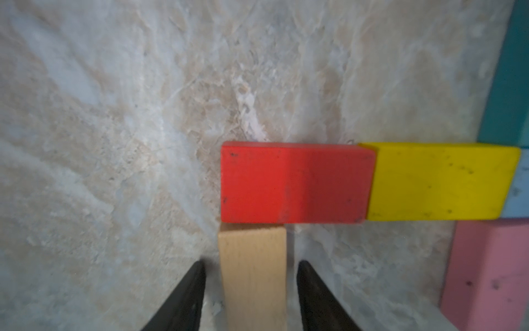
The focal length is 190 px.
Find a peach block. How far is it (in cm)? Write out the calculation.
Location: (251, 258)
Opposite edges: (221, 276), (286, 276)
Apparent size = 286 - 221 = 65 px
True size: about 2.9 cm
Depth = focal length * true size / apparent size = 190 * 2.9 / 65 = 8.5 cm
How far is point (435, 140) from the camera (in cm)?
8.7
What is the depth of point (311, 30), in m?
0.074
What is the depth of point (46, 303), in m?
0.097
